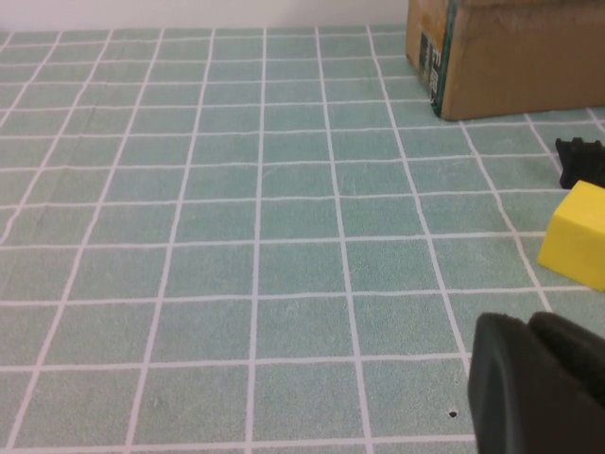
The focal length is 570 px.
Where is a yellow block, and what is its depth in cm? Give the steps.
Location: (572, 251)
Edges: (571, 190), (571, 278)
Size in pixels = 278 - 190 = 88 px
Actual size ≈ 4.5 cm
Distance from the camera = focal length × actual size / size in pixels = 570 × 4.5 / 88 = 29.1 cm
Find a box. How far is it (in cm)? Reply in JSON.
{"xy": [486, 57], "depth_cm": 38.2}
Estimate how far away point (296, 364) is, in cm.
26.1
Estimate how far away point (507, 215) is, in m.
0.336
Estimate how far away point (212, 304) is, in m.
0.288
